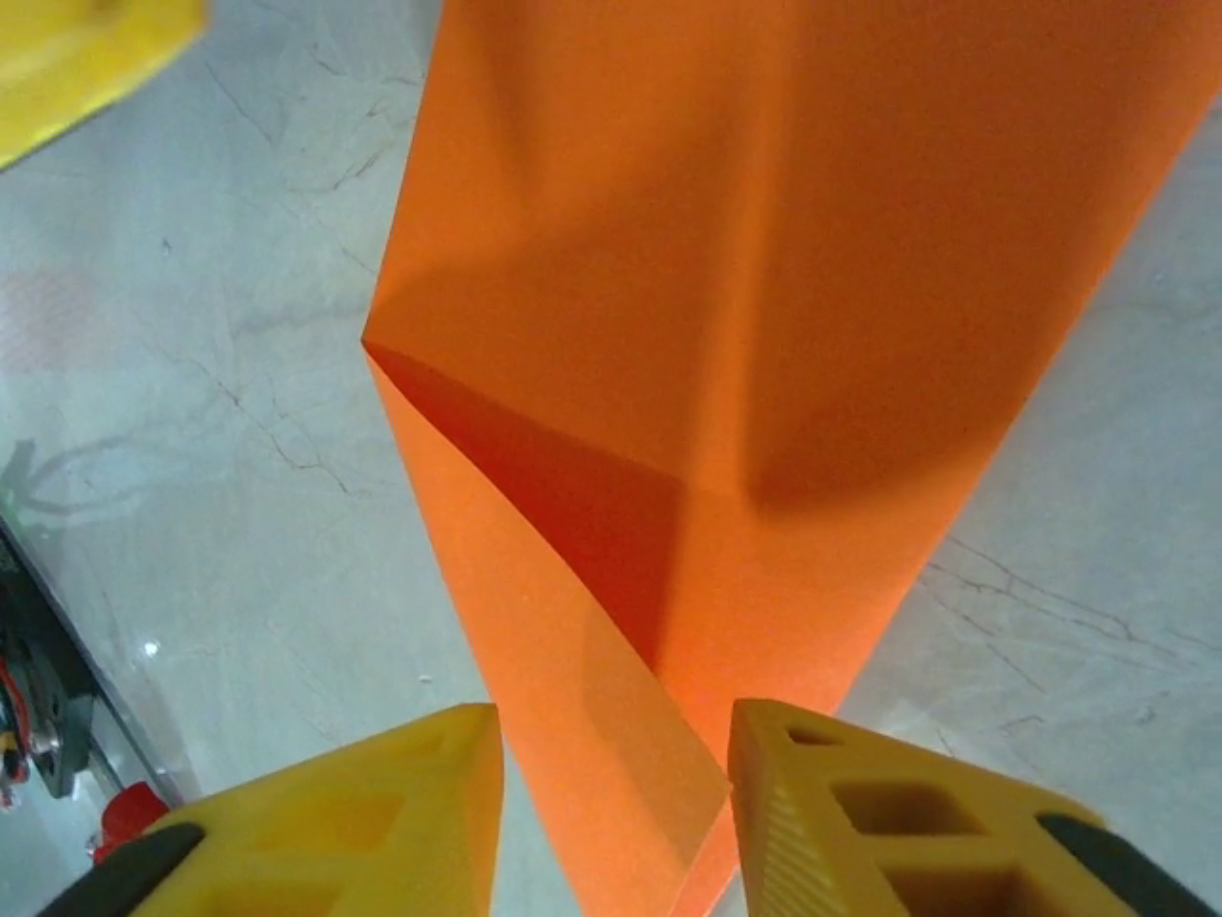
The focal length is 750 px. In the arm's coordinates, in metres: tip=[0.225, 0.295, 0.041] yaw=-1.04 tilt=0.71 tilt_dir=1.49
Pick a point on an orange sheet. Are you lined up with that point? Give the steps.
Orange sheet: at (739, 268)
Going straight down, the gripper lands at: (718, 676)
Error right in the picture ≈ 0.005 m
Error up in the picture ≈ 0.061 m
Picture right, in the arm's axes = (cos(yaw), sin(yaw)) = (cos(-1.04), sin(-1.04)) = (0.506, -0.862)
Picture up, in the arm's axes = (-sin(yaw), cos(yaw)) = (0.862, 0.506)
Move = error right * picture right + error up * picture up = 0.005 * (0.506, -0.862) + 0.061 * (0.862, 0.506) = (0.055, 0.027) m
Goal = tip + move = (0.225, 0.295) + (0.055, 0.027) = (0.280, 0.322) m
Distance to move = sqrt(0.055^2 + 0.027^2) = 0.061 m
Lined up (within 0.02 m)? 0.061 >= 0.02, so no
